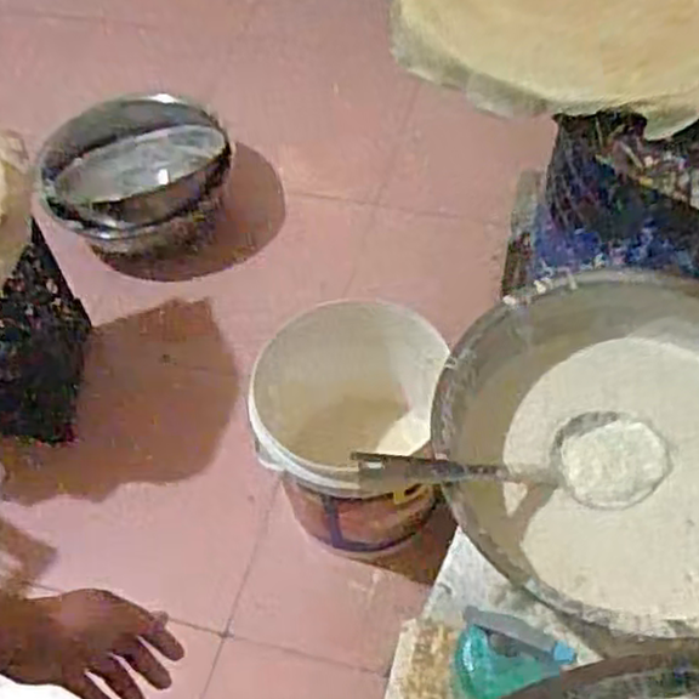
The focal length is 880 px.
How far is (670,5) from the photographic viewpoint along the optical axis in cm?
113.7

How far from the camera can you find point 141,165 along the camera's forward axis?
2.035 m

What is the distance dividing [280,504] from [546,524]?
0.752 m

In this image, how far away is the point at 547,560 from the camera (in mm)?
842

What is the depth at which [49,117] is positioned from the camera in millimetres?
2093

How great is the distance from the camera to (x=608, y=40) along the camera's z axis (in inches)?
46.79

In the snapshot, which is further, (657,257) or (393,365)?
(393,365)

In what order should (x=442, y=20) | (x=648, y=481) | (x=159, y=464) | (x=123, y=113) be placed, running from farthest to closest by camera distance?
(x=123, y=113), (x=159, y=464), (x=442, y=20), (x=648, y=481)

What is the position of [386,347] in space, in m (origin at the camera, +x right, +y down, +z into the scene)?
(0.064, -0.002, 1.523)

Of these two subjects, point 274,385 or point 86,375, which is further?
point 86,375

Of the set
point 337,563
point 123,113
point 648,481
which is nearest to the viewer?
point 648,481

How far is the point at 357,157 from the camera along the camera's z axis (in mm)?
2148

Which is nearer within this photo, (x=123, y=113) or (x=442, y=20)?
(x=442, y=20)

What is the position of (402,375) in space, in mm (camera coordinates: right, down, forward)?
(92, 47, 1530)

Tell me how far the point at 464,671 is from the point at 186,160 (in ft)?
5.134

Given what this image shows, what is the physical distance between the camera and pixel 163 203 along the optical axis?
1.843 metres

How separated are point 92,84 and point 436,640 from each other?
1667 mm

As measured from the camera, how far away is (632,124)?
0.917 m

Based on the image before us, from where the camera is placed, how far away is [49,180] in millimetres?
1806

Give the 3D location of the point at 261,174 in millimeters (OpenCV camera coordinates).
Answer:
(-194, -384, 1984)

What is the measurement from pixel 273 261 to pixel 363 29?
51.7cm

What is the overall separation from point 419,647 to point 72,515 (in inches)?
38.10

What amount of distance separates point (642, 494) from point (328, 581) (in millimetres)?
728
